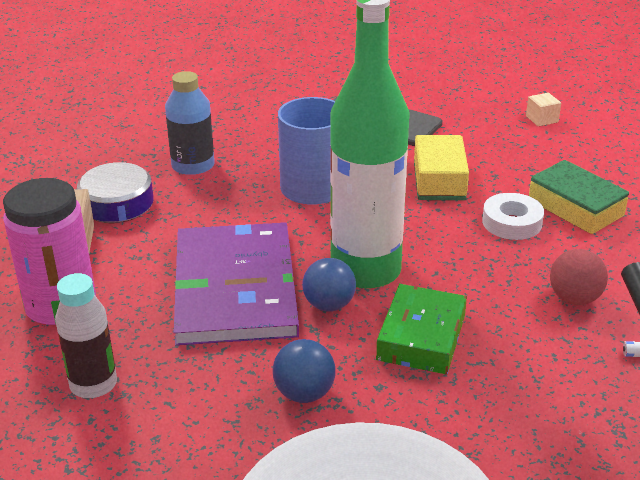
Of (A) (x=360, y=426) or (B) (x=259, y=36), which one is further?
(B) (x=259, y=36)

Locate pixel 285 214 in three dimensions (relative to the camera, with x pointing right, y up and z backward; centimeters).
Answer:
(-4.0, 3.0, -114.4)

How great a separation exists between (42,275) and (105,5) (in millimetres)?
839

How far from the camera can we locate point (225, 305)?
3.225 ft

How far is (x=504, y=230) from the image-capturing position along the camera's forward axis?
3.599 feet

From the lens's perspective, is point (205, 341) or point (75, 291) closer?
point (75, 291)

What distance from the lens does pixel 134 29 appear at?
62.06 inches

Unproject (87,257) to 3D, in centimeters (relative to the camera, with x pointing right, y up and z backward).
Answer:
(-22.9, -1.7, -97.2)

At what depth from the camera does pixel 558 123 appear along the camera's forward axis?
131.7 cm

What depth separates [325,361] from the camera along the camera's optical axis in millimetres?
870

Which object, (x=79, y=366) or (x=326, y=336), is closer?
(x=79, y=366)

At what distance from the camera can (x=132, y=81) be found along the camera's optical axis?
142.6 centimetres

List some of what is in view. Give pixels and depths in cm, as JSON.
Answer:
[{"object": "jar", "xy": [45, 242], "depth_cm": 92.1}, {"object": "ball", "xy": [329, 284], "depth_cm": 96.6}]

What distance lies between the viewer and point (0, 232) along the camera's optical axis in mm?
1117

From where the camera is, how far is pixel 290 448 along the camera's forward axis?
2.694 ft

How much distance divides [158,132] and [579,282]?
0.60 m

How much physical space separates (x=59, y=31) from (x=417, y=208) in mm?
736

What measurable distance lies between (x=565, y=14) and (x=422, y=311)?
0.85 m
